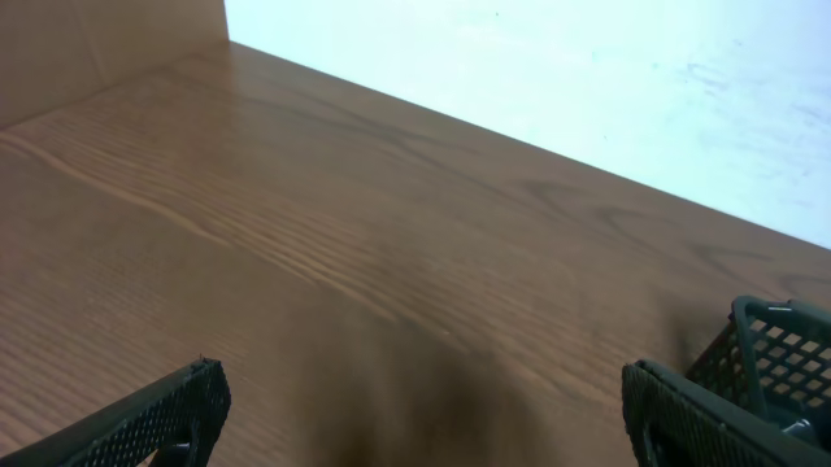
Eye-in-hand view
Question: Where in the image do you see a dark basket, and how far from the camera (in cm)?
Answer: x=779, y=340, 31 centimeters

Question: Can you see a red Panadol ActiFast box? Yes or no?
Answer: No

